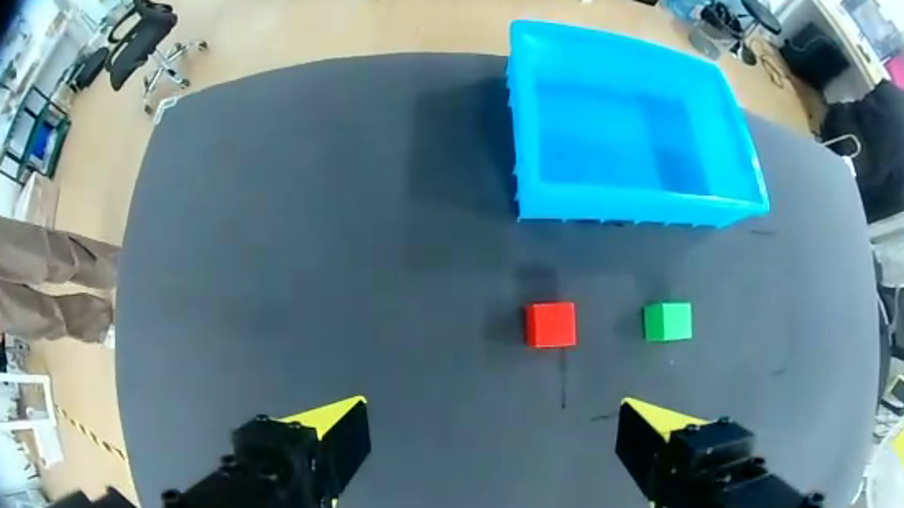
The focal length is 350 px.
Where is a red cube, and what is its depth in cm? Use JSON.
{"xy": [549, 321], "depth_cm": 23.4}
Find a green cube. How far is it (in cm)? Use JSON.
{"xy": [668, 321], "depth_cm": 24.3}
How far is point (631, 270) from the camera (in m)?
0.277
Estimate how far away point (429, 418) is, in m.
0.241
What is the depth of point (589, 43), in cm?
24.6
